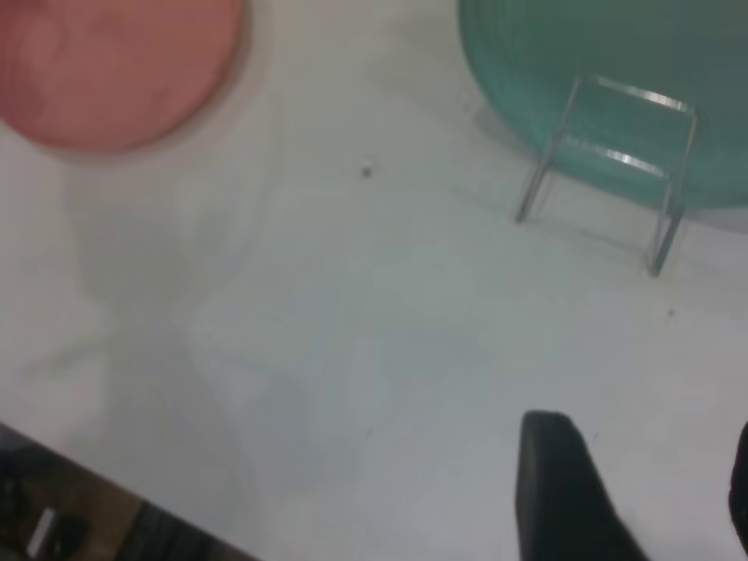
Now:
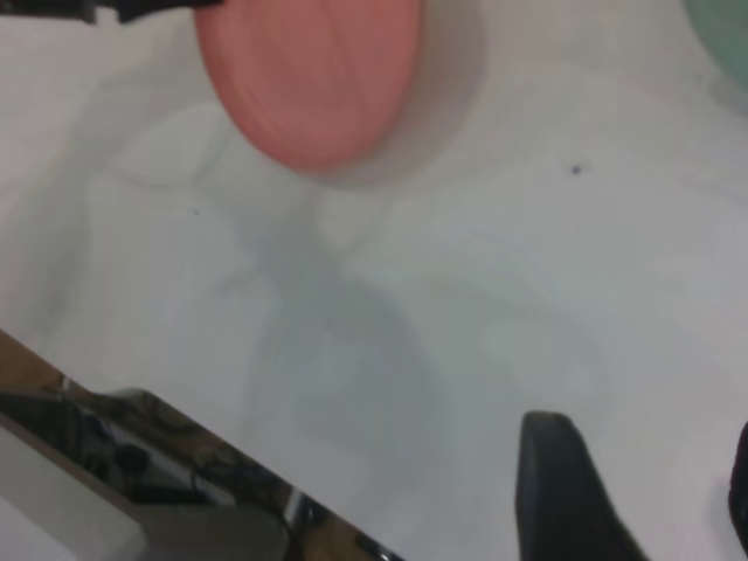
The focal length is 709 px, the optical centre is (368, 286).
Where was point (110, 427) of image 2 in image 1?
out of view
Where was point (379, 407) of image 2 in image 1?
[172, 383]
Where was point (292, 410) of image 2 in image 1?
[78, 389]
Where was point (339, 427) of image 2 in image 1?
[129, 403]
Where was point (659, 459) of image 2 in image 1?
[420, 419]
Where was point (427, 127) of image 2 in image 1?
[233, 129]
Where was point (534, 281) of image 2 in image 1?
[324, 270]
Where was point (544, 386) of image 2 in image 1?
[328, 360]
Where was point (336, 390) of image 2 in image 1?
[127, 369]
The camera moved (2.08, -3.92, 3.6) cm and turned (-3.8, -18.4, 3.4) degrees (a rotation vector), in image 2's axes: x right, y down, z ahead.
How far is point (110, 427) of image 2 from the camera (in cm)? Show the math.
Same point in image 1: out of view, so can't triangulate
Estimated depth ≈ 145.9 cm
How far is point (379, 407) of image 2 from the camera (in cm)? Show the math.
Same point in image 1: (172, 383)
Lens distortion: small
Without the rotation = (172, 383) rotated by (3.8, 18.4, -3.4) degrees = (409, 337)
Parallax in y = 337 - 407 = -70 px
Pixels from centre = 337 - 286 = 51 px
Depth = (focal length · move down - pixels from centre · move ahead) / parallax = (709 · (-3.92) - 51 · 3.6) / (-70) = (-2779.28 - 183.6) / (-70) = -2962.88 / (-70) = 42.3 cm
